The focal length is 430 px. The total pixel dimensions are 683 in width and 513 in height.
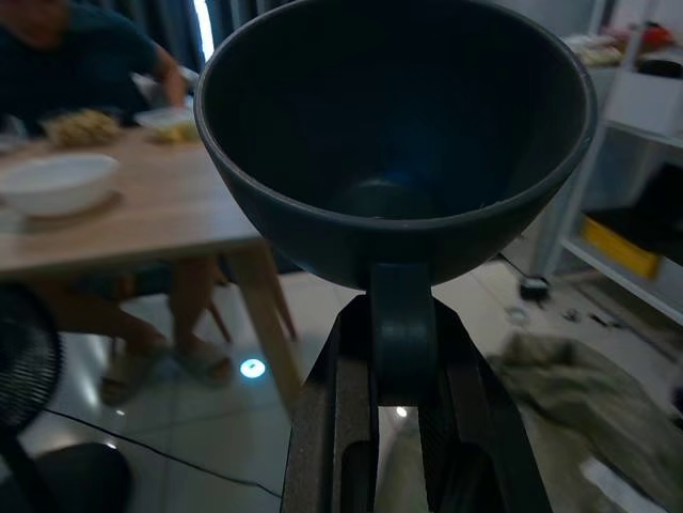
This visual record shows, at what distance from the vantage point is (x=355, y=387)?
73 mm

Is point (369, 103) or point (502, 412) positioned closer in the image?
point (502, 412)

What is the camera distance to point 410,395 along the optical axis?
7.7 cm

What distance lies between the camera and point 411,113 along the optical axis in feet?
0.505

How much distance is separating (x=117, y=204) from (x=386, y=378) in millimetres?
628

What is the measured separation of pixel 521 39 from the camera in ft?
0.363

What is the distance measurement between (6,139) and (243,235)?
0.803 m

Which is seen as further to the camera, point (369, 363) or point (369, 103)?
point (369, 103)

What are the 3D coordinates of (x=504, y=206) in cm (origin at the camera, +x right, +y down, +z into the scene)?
(2.9, -0.8, 7.7)

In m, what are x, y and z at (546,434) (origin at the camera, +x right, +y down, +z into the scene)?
(0.269, 0.240, 0.559)

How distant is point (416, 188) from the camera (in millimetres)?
168

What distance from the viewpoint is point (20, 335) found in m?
0.745

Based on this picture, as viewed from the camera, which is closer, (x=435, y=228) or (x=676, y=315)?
(x=435, y=228)

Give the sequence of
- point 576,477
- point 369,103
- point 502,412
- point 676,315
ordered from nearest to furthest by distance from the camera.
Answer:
point 502,412, point 369,103, point 576,477, point 676,315

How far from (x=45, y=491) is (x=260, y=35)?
1.086m

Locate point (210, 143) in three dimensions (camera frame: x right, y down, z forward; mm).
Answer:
(-27, -22, 88)

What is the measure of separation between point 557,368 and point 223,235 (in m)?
0.483

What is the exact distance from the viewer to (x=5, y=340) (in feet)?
2.454

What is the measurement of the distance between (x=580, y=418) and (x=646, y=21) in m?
1.150

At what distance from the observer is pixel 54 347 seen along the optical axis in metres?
0.758

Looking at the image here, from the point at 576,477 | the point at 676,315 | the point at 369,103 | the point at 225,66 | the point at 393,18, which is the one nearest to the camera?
the point at 225,66

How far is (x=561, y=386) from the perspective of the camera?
0.571 metres

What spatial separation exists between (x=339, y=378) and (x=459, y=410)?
0.020m
